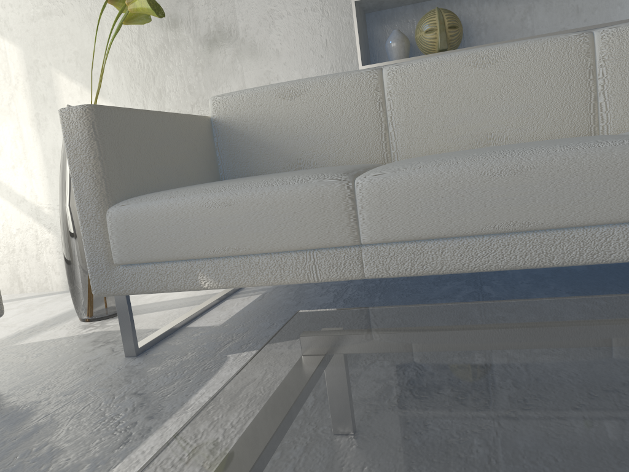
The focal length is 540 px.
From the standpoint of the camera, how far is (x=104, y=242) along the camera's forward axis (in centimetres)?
124

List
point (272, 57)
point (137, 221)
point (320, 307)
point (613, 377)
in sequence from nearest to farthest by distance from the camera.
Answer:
1. point (613, 377)
2. point (137, 221)
3. point (320, 307)
4. point (272, 57)

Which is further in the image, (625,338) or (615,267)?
(615,267)

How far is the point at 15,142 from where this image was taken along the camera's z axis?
2.25m

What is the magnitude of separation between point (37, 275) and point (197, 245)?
59.5 inches

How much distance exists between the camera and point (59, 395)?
110cm

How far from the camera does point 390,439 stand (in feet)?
1.31

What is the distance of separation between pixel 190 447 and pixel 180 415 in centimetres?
54

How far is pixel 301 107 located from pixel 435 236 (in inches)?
31.4

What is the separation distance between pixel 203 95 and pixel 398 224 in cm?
122

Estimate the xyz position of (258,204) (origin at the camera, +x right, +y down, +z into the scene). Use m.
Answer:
(-0.11, -0.06, 1.11)

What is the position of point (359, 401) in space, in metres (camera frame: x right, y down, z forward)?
(0.04, 0.14, 0.47)

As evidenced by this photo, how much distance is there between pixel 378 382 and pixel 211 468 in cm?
18

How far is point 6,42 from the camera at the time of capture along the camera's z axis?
2188mm

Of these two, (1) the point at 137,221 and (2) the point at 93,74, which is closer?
(1) the point at 137,221

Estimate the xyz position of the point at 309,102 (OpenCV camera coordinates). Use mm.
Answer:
(-16, -407, 1660)

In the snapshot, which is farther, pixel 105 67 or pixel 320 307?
pixel 105 67

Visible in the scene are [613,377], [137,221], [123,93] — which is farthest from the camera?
[123,93]

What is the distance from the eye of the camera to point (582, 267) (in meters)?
1.58

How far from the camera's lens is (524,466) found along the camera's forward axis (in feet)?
1.14

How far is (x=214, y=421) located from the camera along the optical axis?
466 mm

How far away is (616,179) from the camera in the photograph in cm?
93

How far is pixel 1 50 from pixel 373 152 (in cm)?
162
